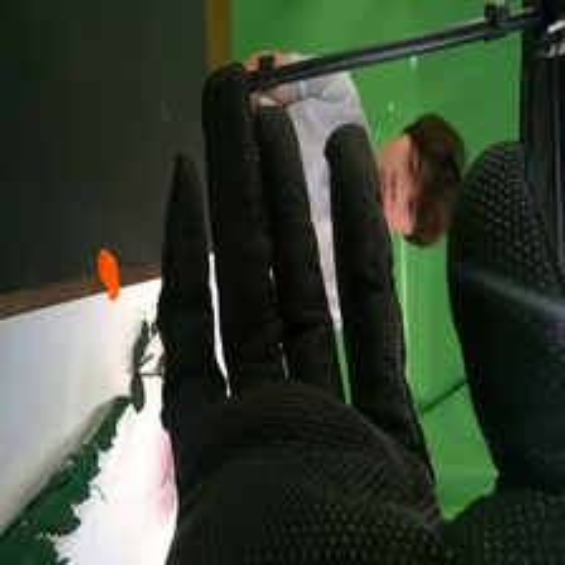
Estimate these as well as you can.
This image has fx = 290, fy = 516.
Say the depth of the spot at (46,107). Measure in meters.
about 0.152 meters

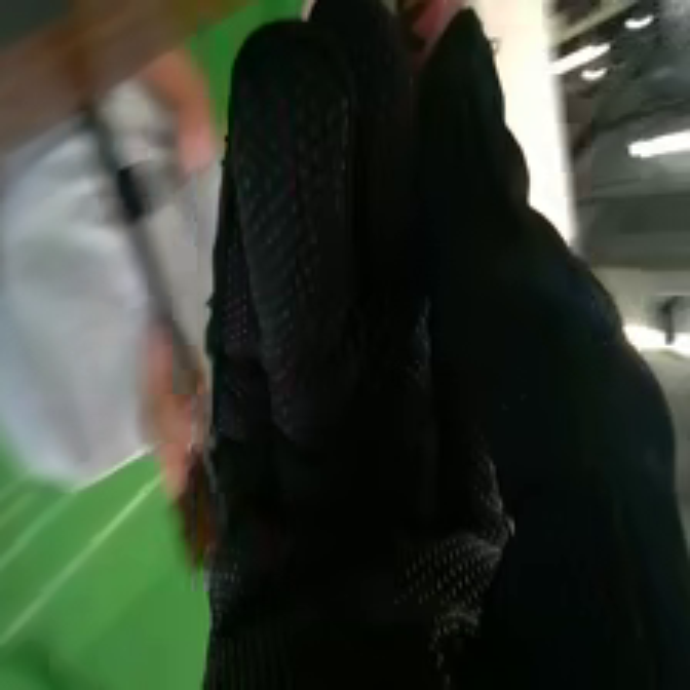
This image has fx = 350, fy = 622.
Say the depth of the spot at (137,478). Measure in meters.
about 1.181 meters

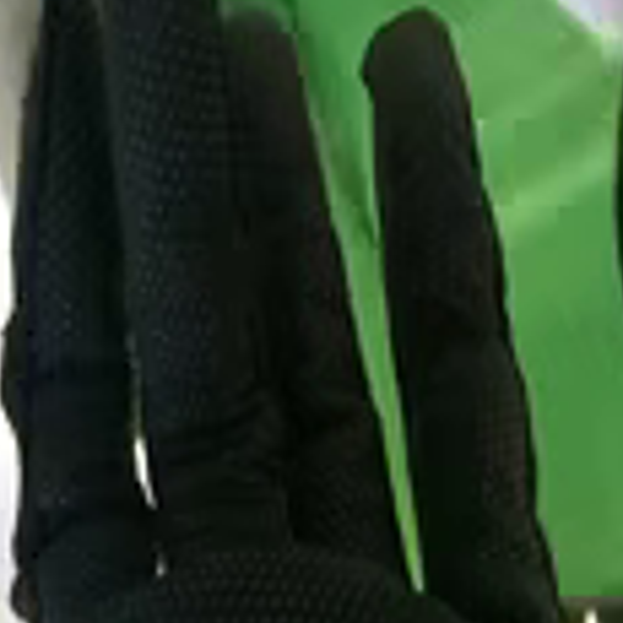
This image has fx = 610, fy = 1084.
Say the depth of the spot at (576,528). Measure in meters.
about 1.360 meters

